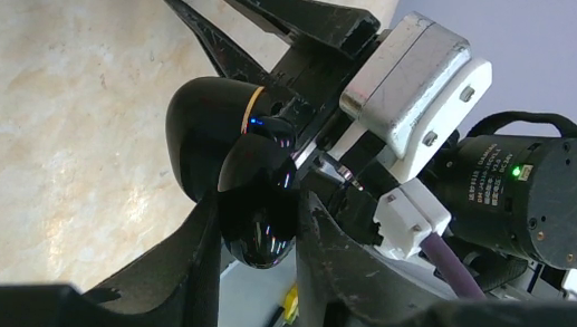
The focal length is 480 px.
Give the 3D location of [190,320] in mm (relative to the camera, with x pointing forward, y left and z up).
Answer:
(73, 15, -24)

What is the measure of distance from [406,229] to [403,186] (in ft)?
0.048

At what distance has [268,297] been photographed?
0.893 m

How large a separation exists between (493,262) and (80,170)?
24.6cm

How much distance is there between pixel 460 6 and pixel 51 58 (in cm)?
71.9

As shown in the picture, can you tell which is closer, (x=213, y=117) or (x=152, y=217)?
(x=213, y=117)

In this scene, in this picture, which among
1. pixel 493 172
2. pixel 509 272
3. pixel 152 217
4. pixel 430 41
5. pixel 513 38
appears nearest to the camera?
pixel 430 41

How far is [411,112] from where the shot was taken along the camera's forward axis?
6.10 inches

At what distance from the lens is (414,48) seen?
6.23 inches

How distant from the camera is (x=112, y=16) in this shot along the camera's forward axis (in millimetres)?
242

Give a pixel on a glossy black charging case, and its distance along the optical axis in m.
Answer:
(257, 185), 0.126 m

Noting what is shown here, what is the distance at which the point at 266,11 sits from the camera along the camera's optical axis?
23.9 cm

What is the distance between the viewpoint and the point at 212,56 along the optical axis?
248mm

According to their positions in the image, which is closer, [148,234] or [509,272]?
[509,272]

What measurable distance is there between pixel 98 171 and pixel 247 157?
0.199 m

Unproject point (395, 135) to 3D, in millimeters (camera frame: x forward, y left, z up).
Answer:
(157, -34, 9)

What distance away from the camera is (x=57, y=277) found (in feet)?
1.000

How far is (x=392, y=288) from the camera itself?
0.082m
